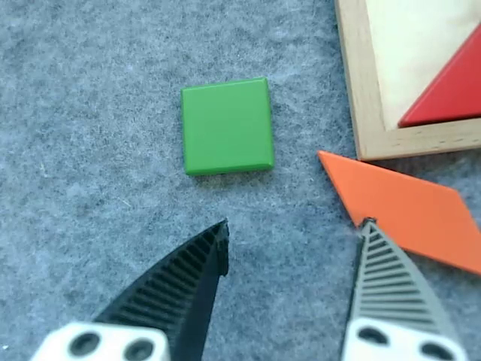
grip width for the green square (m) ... 0.034
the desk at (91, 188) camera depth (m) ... 0.144
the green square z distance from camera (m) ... 0.129
